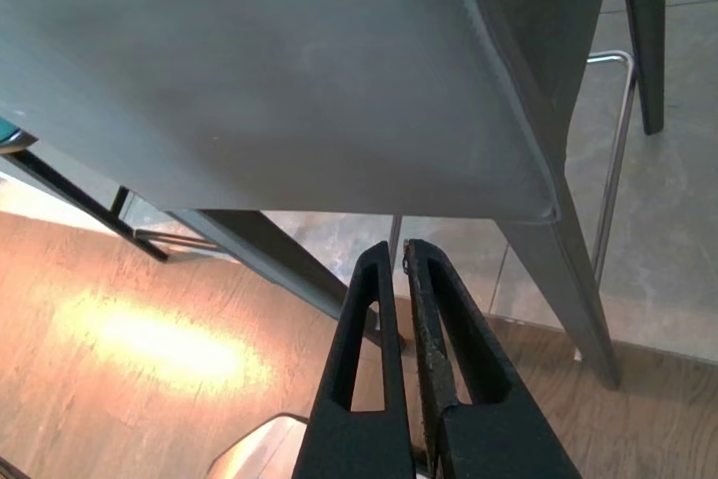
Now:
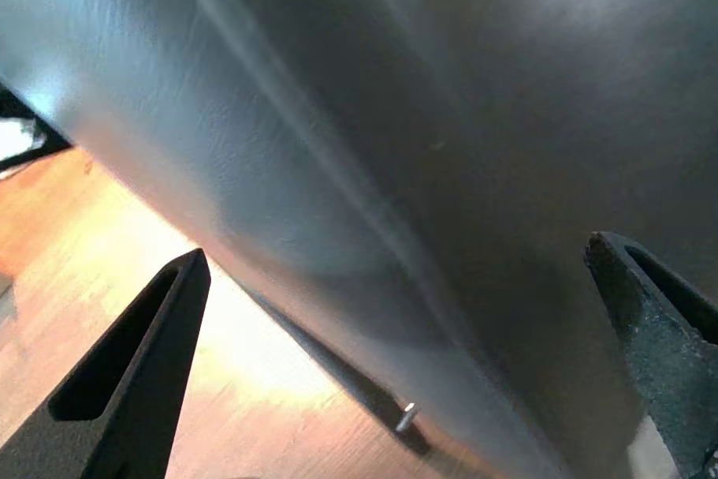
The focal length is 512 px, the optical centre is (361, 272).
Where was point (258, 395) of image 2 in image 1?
[237, 371]
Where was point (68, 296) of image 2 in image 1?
out of view
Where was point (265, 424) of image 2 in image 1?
[256, 390]
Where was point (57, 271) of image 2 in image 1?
out of view
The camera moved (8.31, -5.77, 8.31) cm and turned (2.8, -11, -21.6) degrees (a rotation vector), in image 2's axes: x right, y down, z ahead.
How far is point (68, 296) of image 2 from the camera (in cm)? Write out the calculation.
Same point in image 1: out of view, so can't triangulate
Estimated depth: about 184.0 cm
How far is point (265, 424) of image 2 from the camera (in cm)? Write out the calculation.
Same point in image 1: (256, 390)
Lens distortion: small
Corrected for the turn = (256, 390) rotated by (-2.8, 11, 21.6) degrees = (313, 384)
Shift in x = 313 - 265 = 48 px
Pixels from centre = 313 - 361 = -48 px
Depth = (focal length * move right - pixels from centre * move ahead) / shift = (512 * 8.31 - (-48) * 8.31) / 48 = (4254.72 - (-398.88)) / 48 = 4653.6 / 48 = 97.0 cm
